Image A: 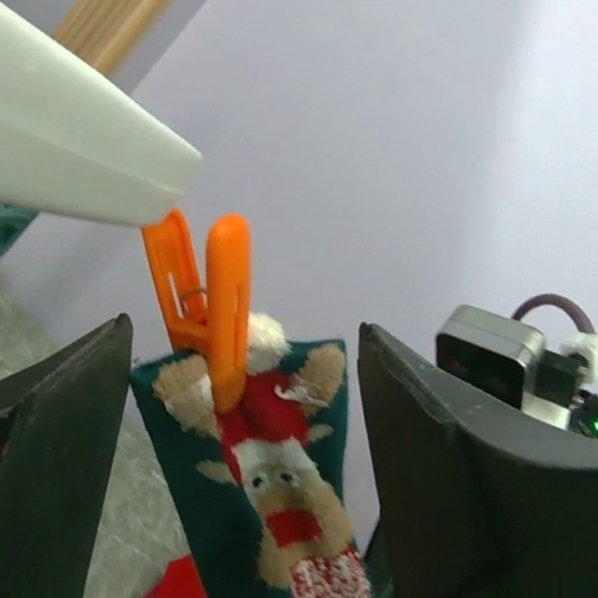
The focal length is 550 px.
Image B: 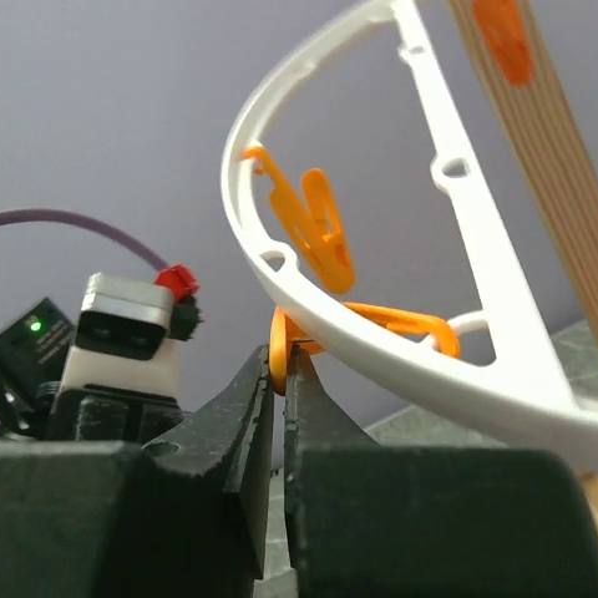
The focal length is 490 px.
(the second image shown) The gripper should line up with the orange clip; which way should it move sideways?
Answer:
Right
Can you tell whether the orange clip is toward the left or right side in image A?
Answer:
Left
